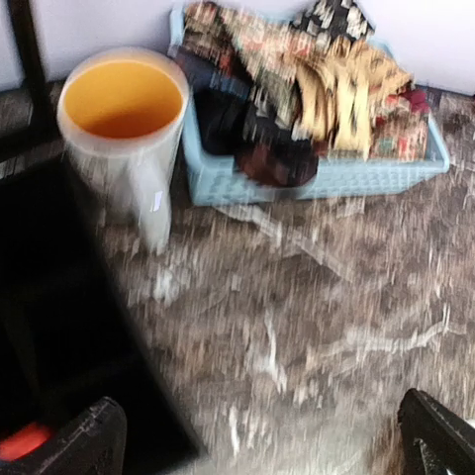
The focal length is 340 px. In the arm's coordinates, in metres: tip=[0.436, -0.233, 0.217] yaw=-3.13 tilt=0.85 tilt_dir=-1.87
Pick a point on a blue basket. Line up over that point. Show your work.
Blue basket: at (217, 183)
Where the gripper would land: (188, 385)
Gap right in the picture ~ 0.010 m
Gap up in the picture ~ 0.161 m
Picture right, in the arm's axes = (cos(yaw), sin(yaw)) = (cos(-3.13), sin(-3.13)) = (-1.000, -0.012)
Picture up, in the arm's axes = (-sin(yaw), cos(yaw)) = (0.012, -1.000)
Move = gap right * picture right + gap up * picture up = 0.010 * (-1.000, -0.012) + 0.161 * (0.012, -1.000) = (-0.008, -0.161) m
Goal = tip + move = (0.436, -0.233) + (-0.008, -0.161) = (0.428, -0.394) m
Distance to move = sqrt((-0.008)**2 + (-0.161)**2) = 0.161 m
Lined up before the move (within 0.02 m)? 0.161 >= 0.02, so no
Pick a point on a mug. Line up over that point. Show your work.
Mug: at (124, 99)
Where the gripper would land: (188, 385)
Gap right in the picture ~ -0.076 m
Gap up in the picture ~ 0.209 m
Picture right, in the arm's axes = (cos(yaw), sin(yaw)) = (cos(-3.13), sin(-3.13)) = (-1.000, -0.012)
Picture up, in the arm's axes = (-sin(yaw), cos(yaw)) = (0.012, -1.000)
Move = gap right * picture right + gap up * picture up = -0.076 * (-1.000, -0.012) + 0.209 * (0.012, -1.000) = (0.079, -0.208) m
Goal = tip + move = (0.436, -0.233) + (0.079, -0.208) = (0.515, -0.441) m
Distance to move = sqrt(0.079**2 + (-0.208)**2) = 0.222 m
Lined up before the move (within 0.02 m)? 0.222 >= 0.02, so no
